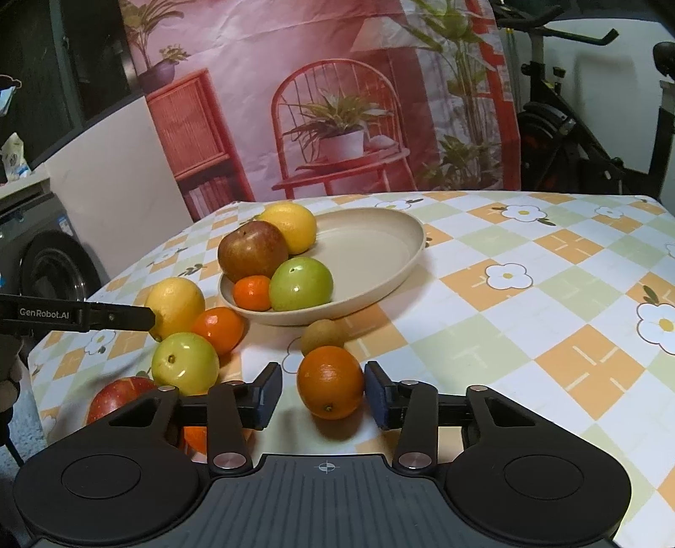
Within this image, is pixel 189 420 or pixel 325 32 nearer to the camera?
pixel 189 420

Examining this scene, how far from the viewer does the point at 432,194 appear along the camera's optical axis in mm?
422

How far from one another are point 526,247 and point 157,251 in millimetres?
627

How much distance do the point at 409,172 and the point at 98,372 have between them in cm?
101.9

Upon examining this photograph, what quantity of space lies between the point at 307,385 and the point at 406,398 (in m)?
0.048

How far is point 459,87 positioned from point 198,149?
89.5cm

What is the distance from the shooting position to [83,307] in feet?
0.511

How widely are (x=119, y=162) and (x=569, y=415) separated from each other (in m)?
1.459

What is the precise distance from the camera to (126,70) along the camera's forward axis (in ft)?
3.177

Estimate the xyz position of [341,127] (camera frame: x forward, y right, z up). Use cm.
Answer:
(87.3, 5.5, 51.7)

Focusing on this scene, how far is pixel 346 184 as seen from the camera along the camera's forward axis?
969mm

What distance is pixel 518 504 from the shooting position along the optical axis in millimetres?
37

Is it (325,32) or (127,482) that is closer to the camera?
(127,482)

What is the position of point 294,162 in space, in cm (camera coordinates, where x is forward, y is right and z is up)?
(90.6, -8.8, 40.7)

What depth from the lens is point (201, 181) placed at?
868mm

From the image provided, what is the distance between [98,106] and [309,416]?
1644 mm

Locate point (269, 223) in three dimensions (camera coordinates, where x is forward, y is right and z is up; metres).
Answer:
(0.293, -0.051, 0.068)

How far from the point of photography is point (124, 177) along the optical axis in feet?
3.463

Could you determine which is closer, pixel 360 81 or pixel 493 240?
pixel 493 240

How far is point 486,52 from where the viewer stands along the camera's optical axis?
30.42 inches

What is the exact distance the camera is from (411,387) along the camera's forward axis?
0.333 ft

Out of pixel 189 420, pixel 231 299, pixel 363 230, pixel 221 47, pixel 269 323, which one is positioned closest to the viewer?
pixel 189 420

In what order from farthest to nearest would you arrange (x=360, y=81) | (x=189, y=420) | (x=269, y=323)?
1. (x=360, y=81)
2. (x=269, y=323)
3. (x=189, y=420)
